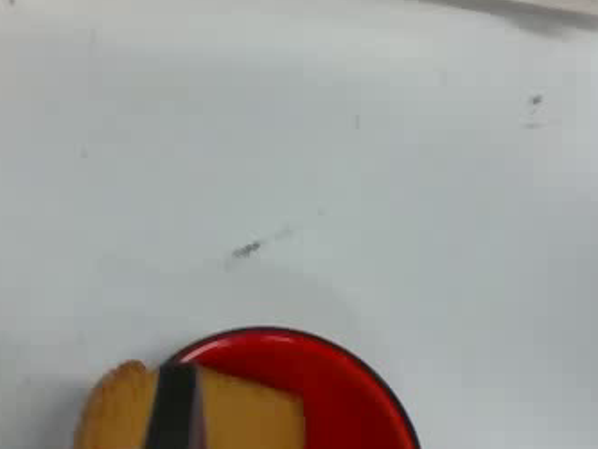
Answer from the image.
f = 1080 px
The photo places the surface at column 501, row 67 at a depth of 744 mm.
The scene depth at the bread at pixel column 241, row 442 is 545 mm.
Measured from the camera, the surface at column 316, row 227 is 672 mm away.
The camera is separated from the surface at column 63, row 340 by 619 mm.
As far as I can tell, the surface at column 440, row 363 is 644 mm from the camera.
